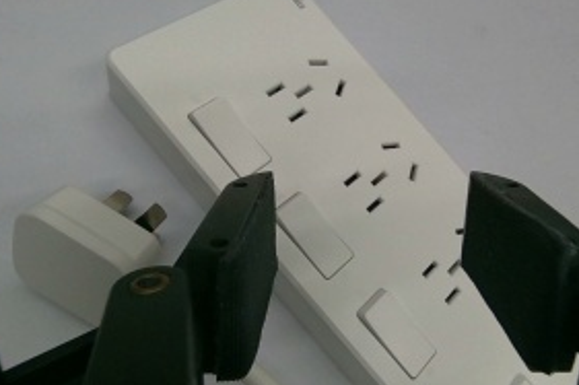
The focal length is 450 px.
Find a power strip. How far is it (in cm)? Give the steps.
Pixel: (357, 194)
Endpoints: (280, 300), (450, 159)
Apparent span = √((450 − 280)² + (300 − 159)²) = 221 px
Real span ≈ 8.7 cm
Distance from the camera = focal length × real span / apparent span = 450 × 8.7 / 221 = 17.7 cm
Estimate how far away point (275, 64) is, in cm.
17.0
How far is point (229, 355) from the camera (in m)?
0.076
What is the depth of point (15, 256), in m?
0.128
